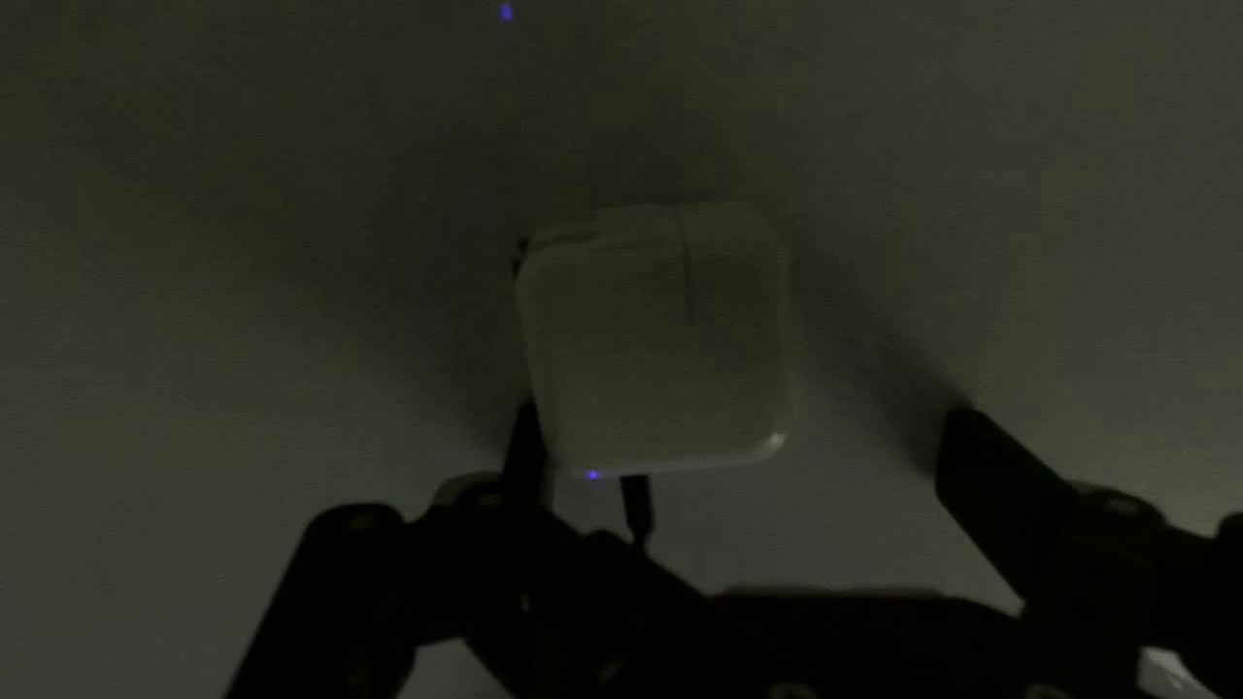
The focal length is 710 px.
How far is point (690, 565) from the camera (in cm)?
17.1
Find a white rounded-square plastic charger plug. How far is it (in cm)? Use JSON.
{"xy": [660, 344], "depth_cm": 11.5}
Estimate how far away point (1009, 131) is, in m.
0.133
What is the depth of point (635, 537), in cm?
16.6
